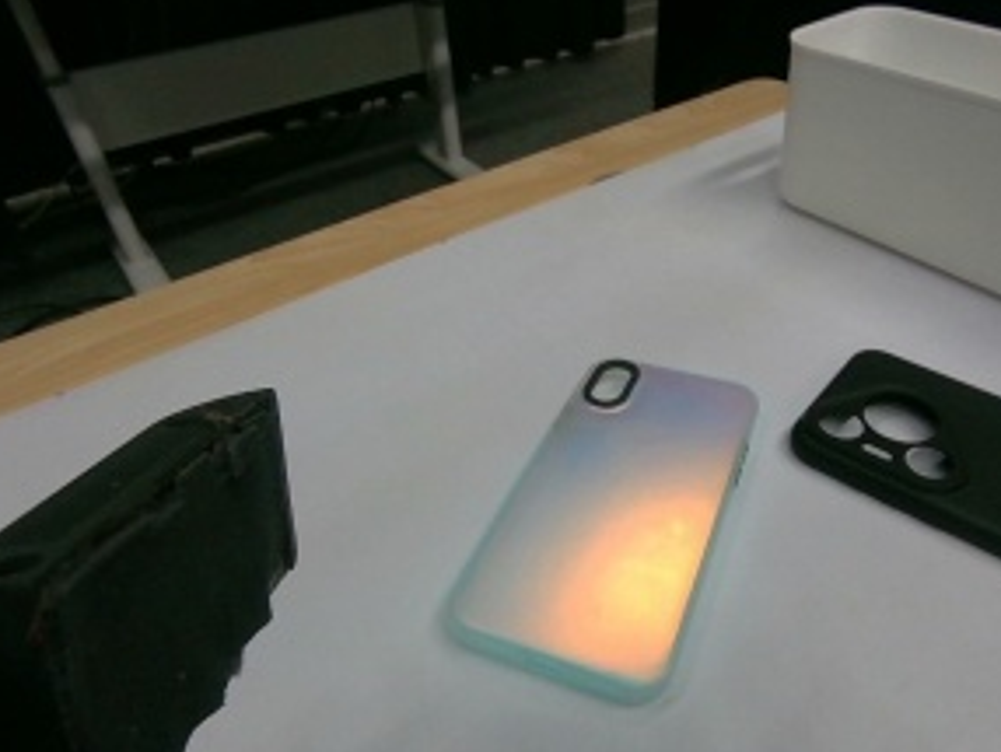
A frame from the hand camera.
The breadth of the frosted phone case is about 2.9 inches.
